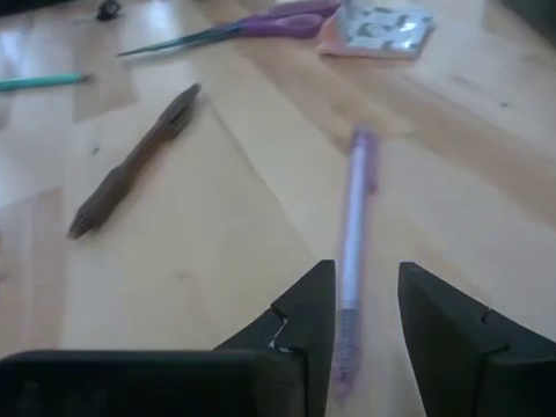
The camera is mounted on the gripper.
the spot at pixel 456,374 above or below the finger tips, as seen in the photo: Below.
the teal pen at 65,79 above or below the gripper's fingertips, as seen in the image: Above.
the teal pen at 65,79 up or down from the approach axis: Up.
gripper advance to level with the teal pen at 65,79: 9.1 inches.
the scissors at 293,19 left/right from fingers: 1.9 inches left.
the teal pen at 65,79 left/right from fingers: 9.2 inches left.
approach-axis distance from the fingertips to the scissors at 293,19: 11.2 inches.
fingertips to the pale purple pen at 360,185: 2.9 inches.
